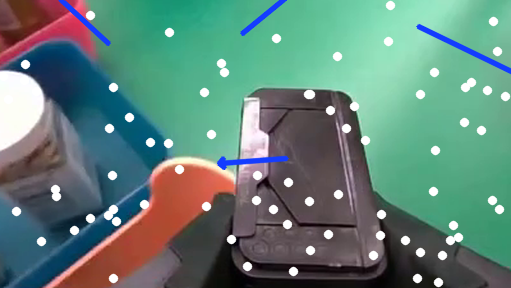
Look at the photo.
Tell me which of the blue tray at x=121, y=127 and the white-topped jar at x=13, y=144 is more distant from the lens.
blue tray
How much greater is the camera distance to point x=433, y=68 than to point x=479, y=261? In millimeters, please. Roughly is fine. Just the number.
282
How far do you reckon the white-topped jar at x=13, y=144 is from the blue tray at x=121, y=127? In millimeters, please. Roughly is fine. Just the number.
110
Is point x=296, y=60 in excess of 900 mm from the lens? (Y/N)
N
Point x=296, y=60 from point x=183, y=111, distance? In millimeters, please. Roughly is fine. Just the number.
106
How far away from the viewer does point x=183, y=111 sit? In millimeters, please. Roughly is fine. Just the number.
328
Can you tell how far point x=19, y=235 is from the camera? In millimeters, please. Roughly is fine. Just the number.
278
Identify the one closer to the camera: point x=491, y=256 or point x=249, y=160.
point x=249, y=160
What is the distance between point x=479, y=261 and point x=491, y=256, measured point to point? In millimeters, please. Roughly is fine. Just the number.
250
